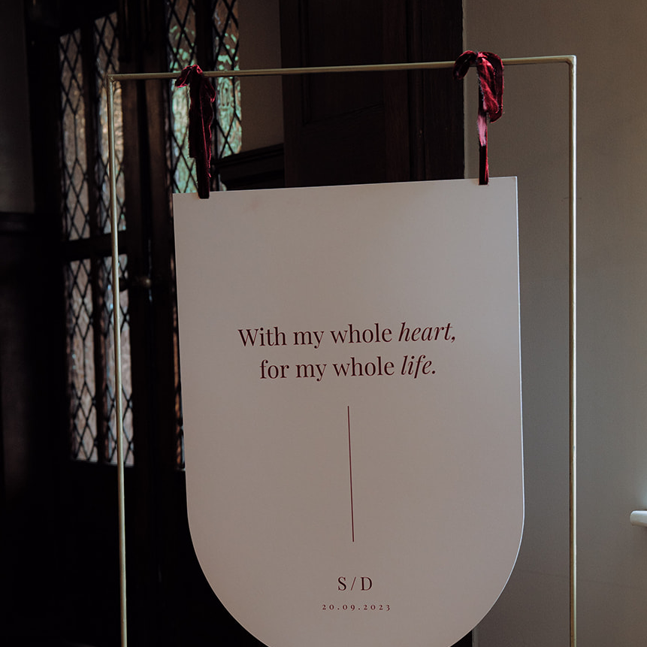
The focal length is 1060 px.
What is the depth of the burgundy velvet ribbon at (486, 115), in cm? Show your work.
Edges: (480, 51), (480, 184)
Physical size ≈ 28.2 cm
Apparent size = 184 − 51 = 133 px
Distance from the camera = focal length × physical size ÷ apparent size = 1060 × 28.2 ÷ 133 = 224.8 cm
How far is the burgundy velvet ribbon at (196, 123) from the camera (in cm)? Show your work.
Edges: (184, 67), (209, 194)
Physical size ≈ 28.7 cm
Apparent size = √((209 − 184)² + (194 − 67)²) = 129 px
Distance from the camera = focal length × physical size ÷ apparent size = 1060 × 28.7 ÷ 129 = 235.8 cm
